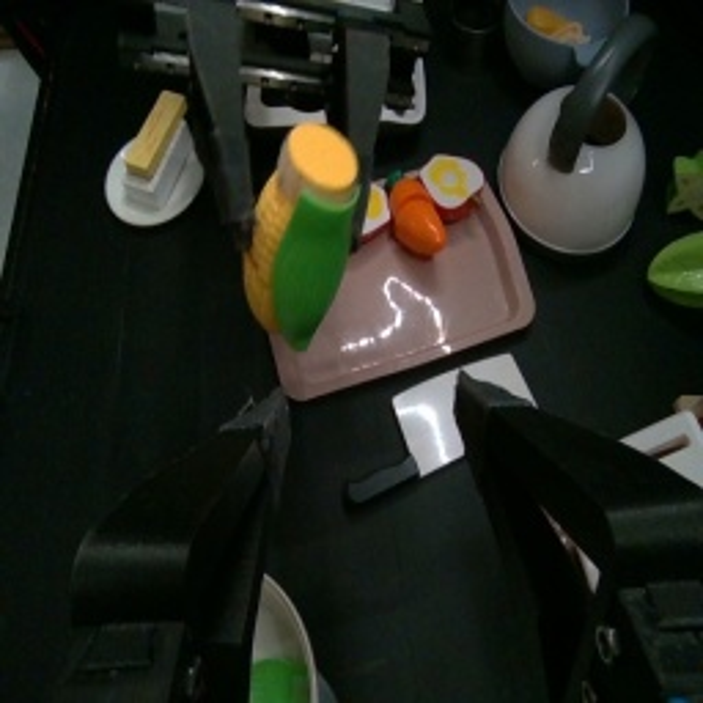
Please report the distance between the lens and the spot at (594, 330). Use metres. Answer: 0.340 metres.
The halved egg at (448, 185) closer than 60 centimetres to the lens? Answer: Yes.
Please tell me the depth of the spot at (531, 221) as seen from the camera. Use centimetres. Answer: 35.6 centimetres.
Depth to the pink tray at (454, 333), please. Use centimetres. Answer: 33.9 centimetres.
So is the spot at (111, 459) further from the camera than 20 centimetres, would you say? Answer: Yes.
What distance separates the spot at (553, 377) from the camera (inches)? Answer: 12.8 inches.
